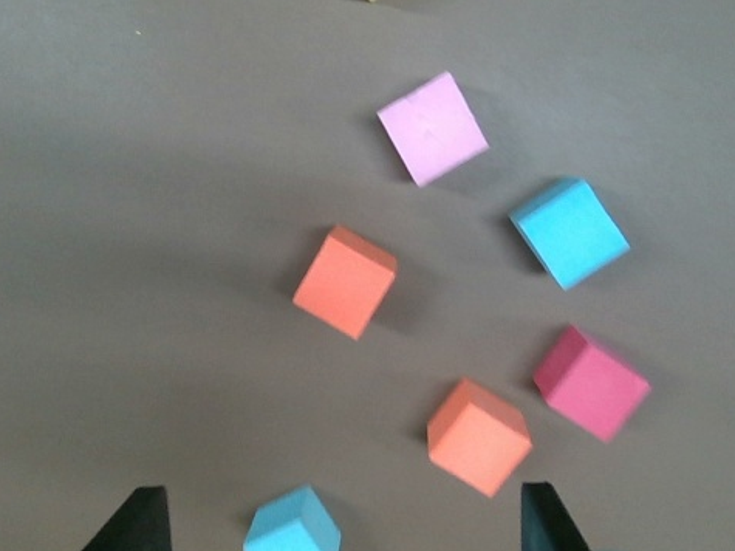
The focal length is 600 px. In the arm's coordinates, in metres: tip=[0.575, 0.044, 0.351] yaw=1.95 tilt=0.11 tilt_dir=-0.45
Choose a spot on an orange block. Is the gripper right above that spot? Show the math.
Orange block: at (348, 277)
Spot straight below the gripper: (403, 263)
Offset right in the image: about -0.039 m
Offset up in the image: about -0.001 m
Image right, in the arm's axes = (cos(yaw), sin(yaw)) = (cos(1.95), sin(1.95)) = (-0.370, 0.929)
Image up, in the arm's axes = (-sin(yaw), cos(yaw)) = (-0.929, -0.370)
Move = offset right * image right + offset up * image up = -0.039 * (-0.370, 0.929) + (-0.001) * (-0.929, -0.370) = (0.015, -0.036) m
Target = tip + move = (0.575, 0.044) + (0.015, -0.036) = (0.590, 0.008) m
Length of the move = sqrt(0.015^2 + (-0.036)^2) = 0.039 m
Lined up (within 0.02 m)? 0.039 >= 0.02, so no
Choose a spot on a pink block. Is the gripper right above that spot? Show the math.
Pink block: at (584, 379)
Spot straight below the gripper: (403, 263)
Offset right in the image: about 0.143 m
Offset up in the image: about -0.084 m
Image right, in the arm's axes = (cos(yaw), sin(yaw)) = (cos(1.95), sin(1.95)) = (-0.370, 0.929)
Image up, in the arm's axes = (-sin(yaw), cos(yaw)) = (-0.929, -0.370)
Move = offset right * image right + offset up * image up = 0.143 * (-0.370, 0.929) + (-0.084) * (-0.929, -0.370) = (0.025, 0.164) m
Target = tip + move = (0.575, 0.044) + (0.025, 0.164) = (0.600, 0.208) m
Length of the move = sqrt(0.025^2 + 0.164^2) = 0.166 m
Lined up (within 0.02 m)? 0.166 >= 0.02, so no
